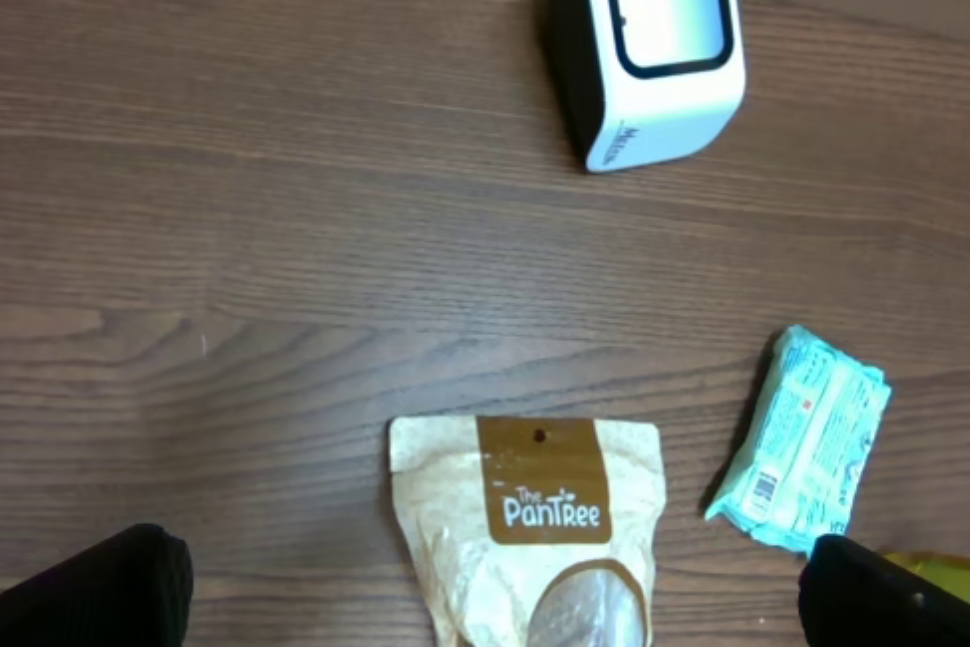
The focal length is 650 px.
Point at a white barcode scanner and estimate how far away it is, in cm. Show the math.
Pixel: (644, 26)
Edges: (554, 73), (743, 73)
Span in the image = 743 - 554 = 189 px
True span ≈ 10.5 cm
Distance from the camera = focal length * true span / span in the image = 650 * 10.5 / 189 = 36.1 cm
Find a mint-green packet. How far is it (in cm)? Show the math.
Pixel: (787, 492)
Edges: (767, 542), (844, 354)
Span in the image = sqrt((844 - 767)^2 + (542 - 354)^2) = 203 px
True span ≈ 11.8 cm
Distance from the camera = focal length * true span / span in the image = 650 * 11.8 / 203 = 37.8 cm
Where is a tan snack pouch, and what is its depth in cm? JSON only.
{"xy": [530, 494], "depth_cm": 31.5}
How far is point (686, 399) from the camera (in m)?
0.380
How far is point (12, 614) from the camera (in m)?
0.066
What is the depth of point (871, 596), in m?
0.079
